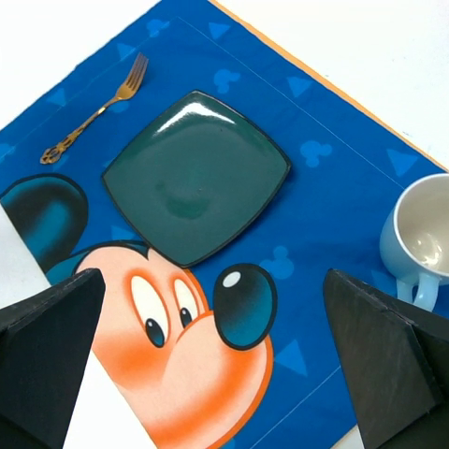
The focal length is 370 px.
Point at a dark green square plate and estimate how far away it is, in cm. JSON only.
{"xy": [200, 172], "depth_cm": 43.3}
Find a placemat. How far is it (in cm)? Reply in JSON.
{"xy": [352, 167], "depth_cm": 40.7}
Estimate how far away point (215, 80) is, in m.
0.484
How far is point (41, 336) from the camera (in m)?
0.097
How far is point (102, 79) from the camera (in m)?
0.527
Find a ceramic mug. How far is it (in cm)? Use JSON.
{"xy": [448, 229], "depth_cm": 33.6}
